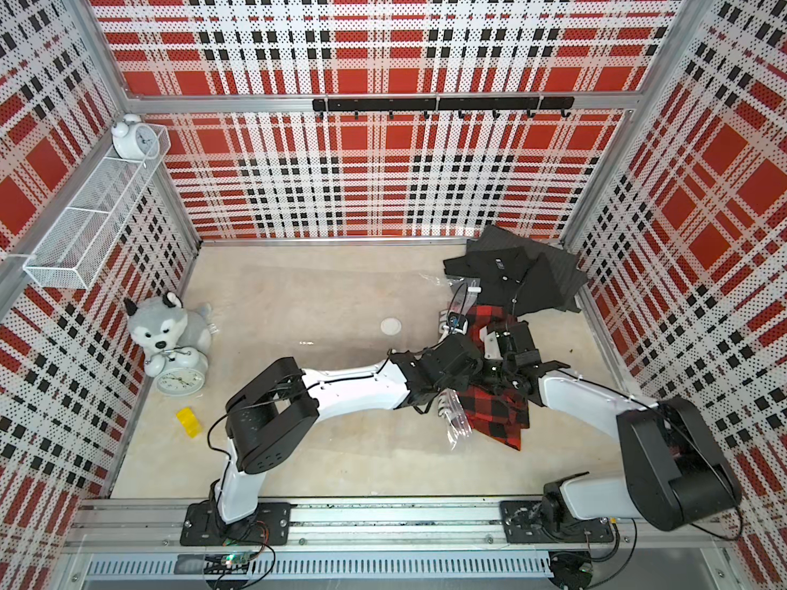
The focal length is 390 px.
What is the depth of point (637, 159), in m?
0.966
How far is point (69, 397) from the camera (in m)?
0.750
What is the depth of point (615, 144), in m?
0.994
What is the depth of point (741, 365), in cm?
70.6
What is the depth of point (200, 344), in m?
0.962
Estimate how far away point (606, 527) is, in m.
0.741
